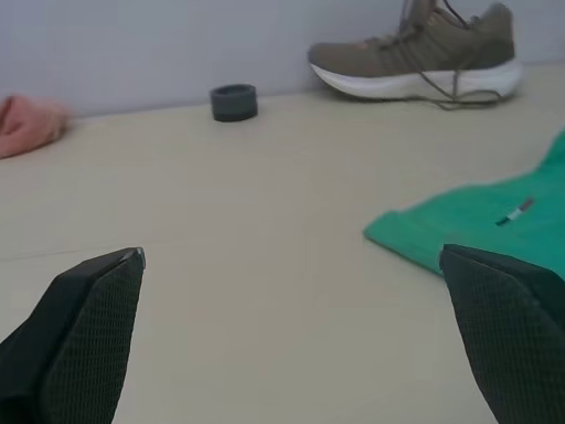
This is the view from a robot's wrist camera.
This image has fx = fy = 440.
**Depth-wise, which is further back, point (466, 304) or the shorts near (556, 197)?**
The shorts near (556, 197).

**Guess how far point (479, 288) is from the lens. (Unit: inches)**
3.5 inches.

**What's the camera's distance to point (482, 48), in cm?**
56.1 centimetres.

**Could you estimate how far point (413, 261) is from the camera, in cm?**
29.4 centimetres.

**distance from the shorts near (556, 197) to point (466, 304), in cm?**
28.4 centimetres.

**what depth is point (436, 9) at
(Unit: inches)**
22.3 inches.

